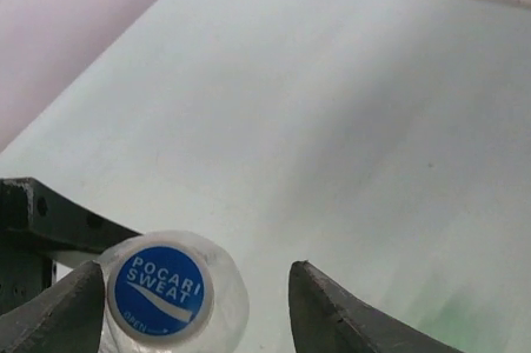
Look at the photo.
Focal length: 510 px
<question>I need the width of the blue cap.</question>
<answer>To fit around the blue cap, the fingers should spread 28 mm.</answer>
